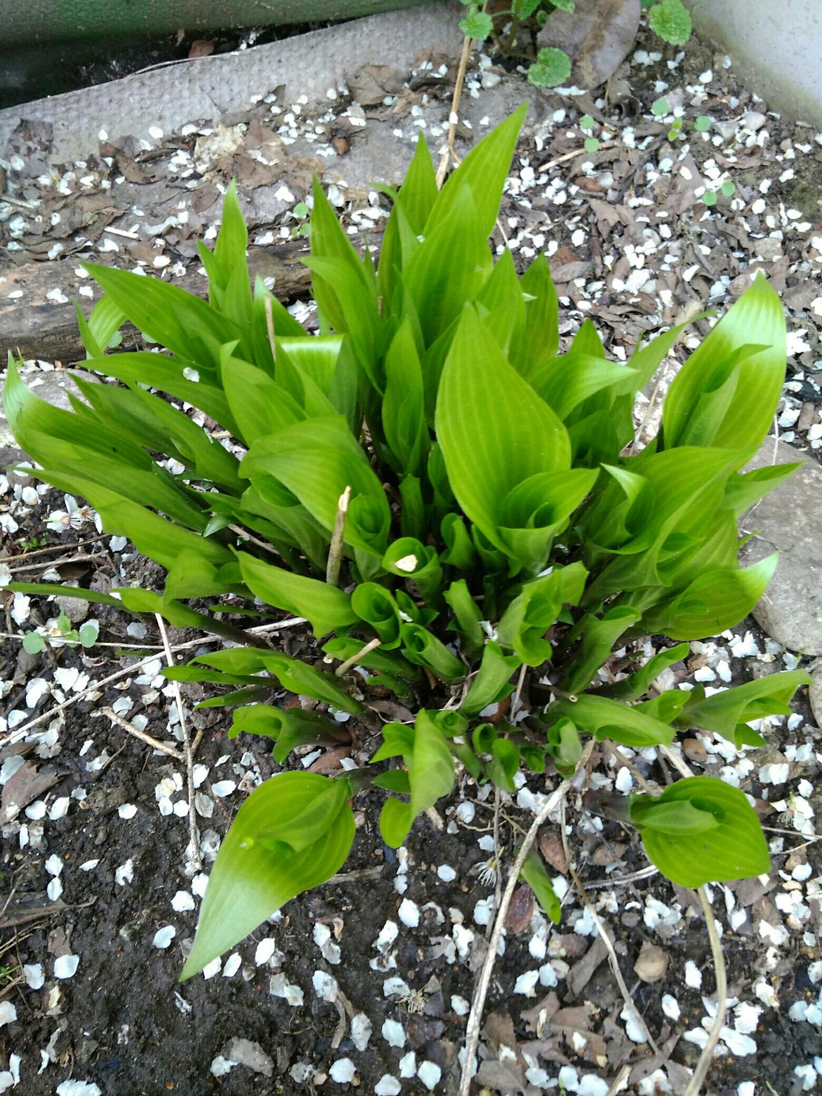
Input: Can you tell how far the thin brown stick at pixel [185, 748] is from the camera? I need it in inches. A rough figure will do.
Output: About 29 in from the camera.
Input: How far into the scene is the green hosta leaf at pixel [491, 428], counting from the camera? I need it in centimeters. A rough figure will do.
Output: It's 54 cm away.
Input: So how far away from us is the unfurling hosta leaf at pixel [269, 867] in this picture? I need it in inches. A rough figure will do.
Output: Somewhere near 22 in.
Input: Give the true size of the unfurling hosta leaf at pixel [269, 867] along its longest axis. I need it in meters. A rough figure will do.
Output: 0.12 m, roughly.
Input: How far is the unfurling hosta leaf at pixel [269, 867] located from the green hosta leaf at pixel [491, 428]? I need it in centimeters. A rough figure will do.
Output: Somewhere around 23 cm.
